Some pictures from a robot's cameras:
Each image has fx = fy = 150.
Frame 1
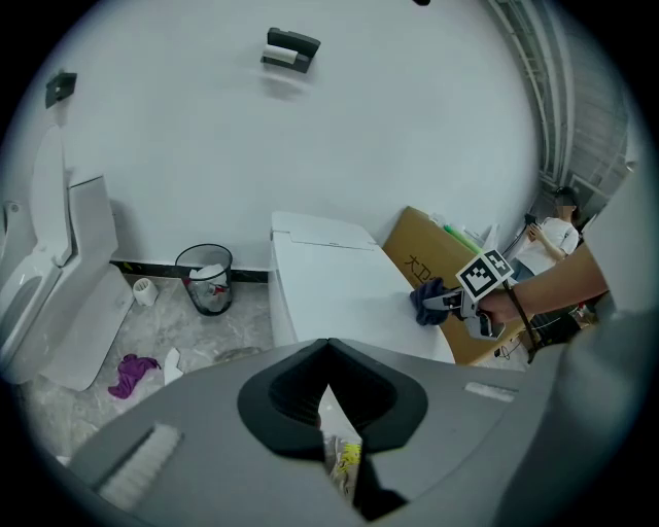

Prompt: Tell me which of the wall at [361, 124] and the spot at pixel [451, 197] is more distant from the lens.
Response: It would be the spot at pixel [451, 197].

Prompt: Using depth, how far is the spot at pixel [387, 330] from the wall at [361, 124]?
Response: About 733 millimeters, straight-line.

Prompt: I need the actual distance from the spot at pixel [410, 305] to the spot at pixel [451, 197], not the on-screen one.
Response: It's about 987 millimeters.

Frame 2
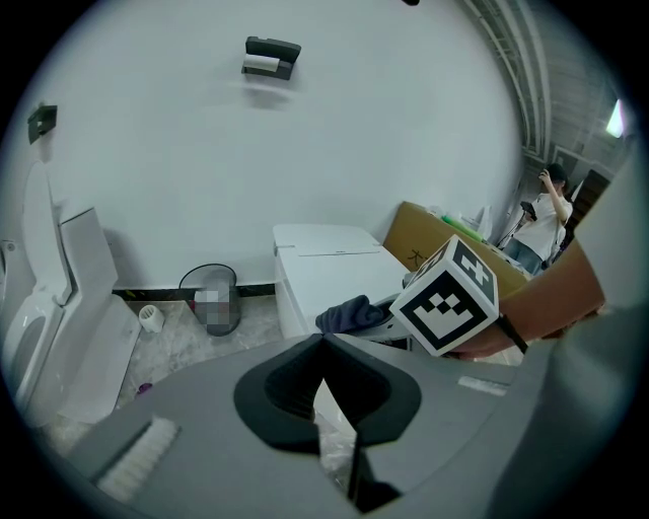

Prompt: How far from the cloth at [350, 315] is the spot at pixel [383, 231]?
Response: Best guess: 830 millimeters.

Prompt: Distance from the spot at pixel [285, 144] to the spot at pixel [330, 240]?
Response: Roughly 394 millimeters in a straight line.

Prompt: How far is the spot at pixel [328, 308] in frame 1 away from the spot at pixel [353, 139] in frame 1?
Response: I'd say 652 millimeters.

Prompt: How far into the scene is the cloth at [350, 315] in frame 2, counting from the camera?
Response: Roughly 199 millimeters.

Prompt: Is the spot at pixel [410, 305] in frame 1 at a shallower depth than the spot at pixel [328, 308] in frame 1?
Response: no

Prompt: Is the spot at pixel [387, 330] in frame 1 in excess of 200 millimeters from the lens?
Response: yes

